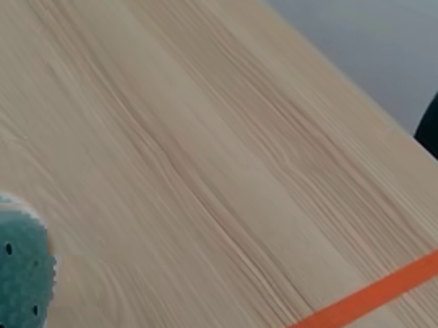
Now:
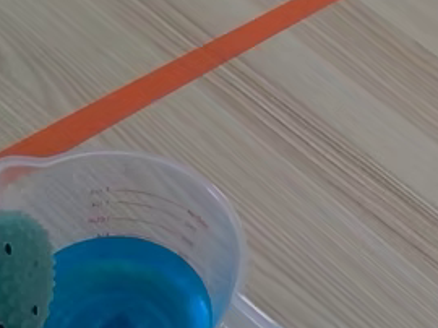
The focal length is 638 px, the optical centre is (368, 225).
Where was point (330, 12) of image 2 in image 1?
[433, 285]
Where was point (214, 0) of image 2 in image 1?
[324, 268]
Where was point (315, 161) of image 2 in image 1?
out of view
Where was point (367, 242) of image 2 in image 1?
out of view
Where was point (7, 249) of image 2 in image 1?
on the gripper
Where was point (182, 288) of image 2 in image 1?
out of view
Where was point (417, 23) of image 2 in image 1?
out of view
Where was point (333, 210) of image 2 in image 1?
out of view
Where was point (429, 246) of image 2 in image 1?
out of view
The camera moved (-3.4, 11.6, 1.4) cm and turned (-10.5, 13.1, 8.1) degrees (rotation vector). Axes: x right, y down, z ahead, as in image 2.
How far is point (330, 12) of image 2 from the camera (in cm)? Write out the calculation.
Same point in image 1: (433, 285)
Lens distortion: small
Without the rotation = (433, 285) rotated by (10.5, -13.1, -8.1) degrees = (286, 168)
Shift in y = 168 - 12 = 156 px
Pixels from centre = 168 - 225 = -57 px
Depth = (focal length * move down - pixels from centre * move ahead) / shift = (638 * 11.6 - (-57) * 1.4) / 156 = (7400.8 - (-79.8)) / 156 = 7480.6 / 156 = 48.0 cm
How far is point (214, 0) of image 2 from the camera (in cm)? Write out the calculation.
Same point in image 1: (324, 268)
Lens distortion: small
Without the rotation = (324, 268) rotated by (10.5, -13.1, -8.1) degrees = (170, 167)
Shift in y = 167 - 0 = 167 px
Pixels from centre = 167 - 225 = -58 px
Depth = (focal length * move down - pixels from centre * move ahead) / shift = (638 * 11.6 - (-58) * 1.4) / 167 = (7400.8 - (-81.2)) / 167 = 7482 / 167 = 44.8 cm
